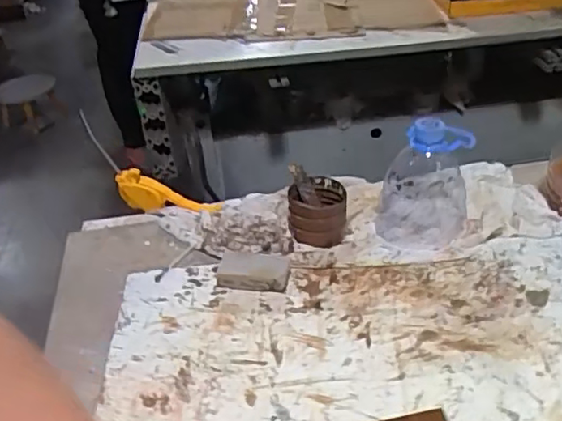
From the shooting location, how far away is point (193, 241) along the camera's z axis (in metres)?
0.702

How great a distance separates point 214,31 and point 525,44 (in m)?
0.690

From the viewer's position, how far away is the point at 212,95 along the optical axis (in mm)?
2018

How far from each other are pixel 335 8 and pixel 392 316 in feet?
3.489

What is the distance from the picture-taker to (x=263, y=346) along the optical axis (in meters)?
0.567

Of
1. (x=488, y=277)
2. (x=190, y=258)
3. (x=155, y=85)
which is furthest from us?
(x=155, y=85)

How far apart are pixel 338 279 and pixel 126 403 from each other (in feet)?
0.766

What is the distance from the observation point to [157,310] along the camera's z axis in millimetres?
616

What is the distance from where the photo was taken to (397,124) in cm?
173.9

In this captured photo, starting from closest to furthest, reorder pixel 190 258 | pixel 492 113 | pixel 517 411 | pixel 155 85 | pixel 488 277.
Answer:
pixel 517 411, pixel 488 277, pixel 190 258, pixel 155 85, pixel 492 113

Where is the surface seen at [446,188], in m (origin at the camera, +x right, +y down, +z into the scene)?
(0.187, -0.025, 0.683)

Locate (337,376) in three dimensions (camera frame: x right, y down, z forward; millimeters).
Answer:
(49, 144, 529)

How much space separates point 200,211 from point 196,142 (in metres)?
1.016

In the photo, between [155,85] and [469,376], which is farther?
[155,85]

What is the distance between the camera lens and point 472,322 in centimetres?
56.5

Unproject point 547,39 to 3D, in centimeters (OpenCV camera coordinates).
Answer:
(57.9, -37.3, 129.9)

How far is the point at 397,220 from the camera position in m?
0.699

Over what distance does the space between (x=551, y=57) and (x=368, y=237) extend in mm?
925

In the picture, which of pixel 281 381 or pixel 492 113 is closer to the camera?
pixel 281 381

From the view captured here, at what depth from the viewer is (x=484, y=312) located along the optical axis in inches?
22.61

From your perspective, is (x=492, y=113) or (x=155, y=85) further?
(x=492, y=113)

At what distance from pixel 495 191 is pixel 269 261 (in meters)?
0.275

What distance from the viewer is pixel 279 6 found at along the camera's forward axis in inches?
58.43
